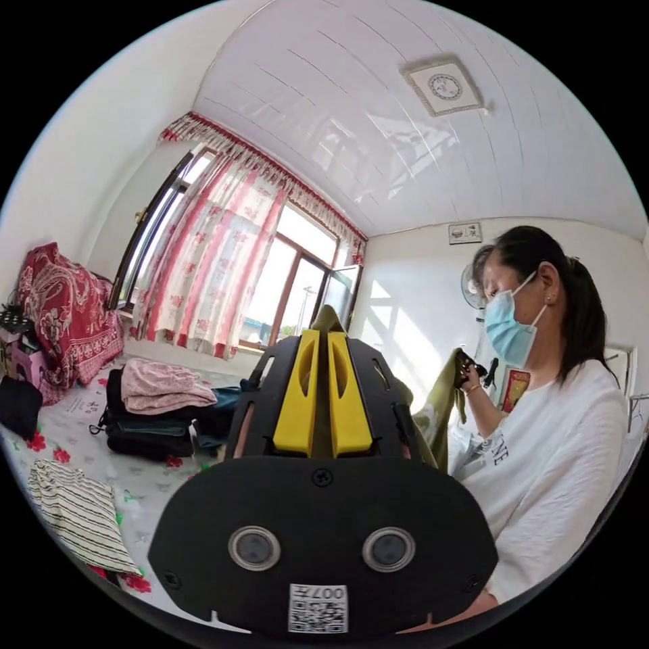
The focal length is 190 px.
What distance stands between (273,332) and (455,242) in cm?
246.3

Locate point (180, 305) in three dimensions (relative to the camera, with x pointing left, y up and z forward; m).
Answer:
(1.278, 0.207, 1.359)

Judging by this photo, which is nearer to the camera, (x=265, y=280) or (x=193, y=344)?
(x=193, y=344)

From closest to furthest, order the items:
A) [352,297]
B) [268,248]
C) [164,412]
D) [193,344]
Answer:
[164,412]
[193,344]
[268,248]
[352,297]

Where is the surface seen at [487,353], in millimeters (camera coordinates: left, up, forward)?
(-1504, -226, 1383)

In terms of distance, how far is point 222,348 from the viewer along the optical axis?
1659 millimetres

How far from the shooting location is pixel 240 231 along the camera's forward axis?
1624 mm

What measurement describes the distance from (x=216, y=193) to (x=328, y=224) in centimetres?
140.3

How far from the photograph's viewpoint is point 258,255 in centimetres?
179.4

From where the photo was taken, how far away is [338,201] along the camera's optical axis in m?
2.118

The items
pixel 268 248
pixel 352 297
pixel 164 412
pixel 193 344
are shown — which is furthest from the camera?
pixel 352 297

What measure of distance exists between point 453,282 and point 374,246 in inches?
52.61

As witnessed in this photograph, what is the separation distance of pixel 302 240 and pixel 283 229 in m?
0.303

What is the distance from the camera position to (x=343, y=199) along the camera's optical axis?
80.32 inches

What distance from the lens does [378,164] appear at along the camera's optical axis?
1409 millimetres

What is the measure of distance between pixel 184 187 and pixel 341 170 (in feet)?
5.416

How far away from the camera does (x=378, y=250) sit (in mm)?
2603

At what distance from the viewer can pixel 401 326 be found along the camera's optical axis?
6.887ft

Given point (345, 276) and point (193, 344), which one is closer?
point (193, 344)

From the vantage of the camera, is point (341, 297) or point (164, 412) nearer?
point (164, 412)

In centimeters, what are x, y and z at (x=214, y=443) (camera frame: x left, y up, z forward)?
(46.2, -47.1, 61.8)

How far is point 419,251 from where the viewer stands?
2.133m

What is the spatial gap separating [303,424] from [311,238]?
102.87 inches
